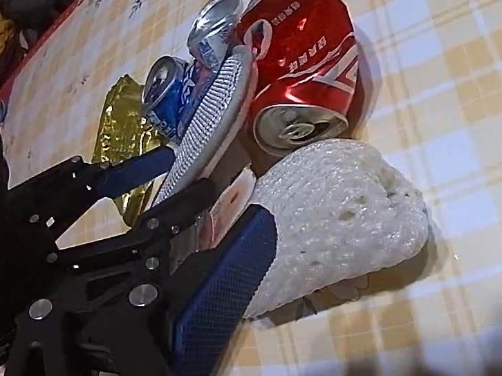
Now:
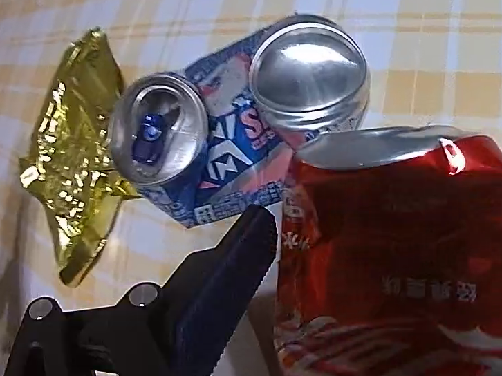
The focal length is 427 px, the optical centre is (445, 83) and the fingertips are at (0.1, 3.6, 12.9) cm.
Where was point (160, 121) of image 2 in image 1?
[175, 77]
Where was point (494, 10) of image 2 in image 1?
out of view
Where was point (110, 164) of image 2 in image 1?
[151, 125]
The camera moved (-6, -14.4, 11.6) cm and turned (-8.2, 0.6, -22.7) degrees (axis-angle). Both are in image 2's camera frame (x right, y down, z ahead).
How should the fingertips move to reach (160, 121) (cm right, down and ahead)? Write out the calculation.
Same point in image 1: (175, 77)
Lens distortion: too large to triangulate
Estimated depth ≈ 15.6 cm
Right of the camera ≈ -12.5 cm
Down from the camera ≈ 1.7 cm
From the fingertips = (right, down, depth) - fingertips = (-12.5, 1.7, 15.6) - (0.1, 3.6, 12.9) = (-12.6, -1.9, 2.7) cm
Between the fingers? no
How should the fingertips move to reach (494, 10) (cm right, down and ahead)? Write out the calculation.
Same point in image 1: out of view, so can't triangulate
Estimated depth ≈ 18.9 cm
Right of the camera = (x - centre x) · depth / focal length = (494 - 445) · 18.9 / 427 = 2.2 cm
Down from the camera = (y - centre y) · depth / focal length = (10 - 83) · 18.9 / 427 = -3.2 cm
From the fingertips = (right, down, depth) - fingertips = (2.2, -3.2, 18.9) - (0.1, 3.6, 12.9) = (2.1, -6.8, 6.0) cm
Between the fingers? no
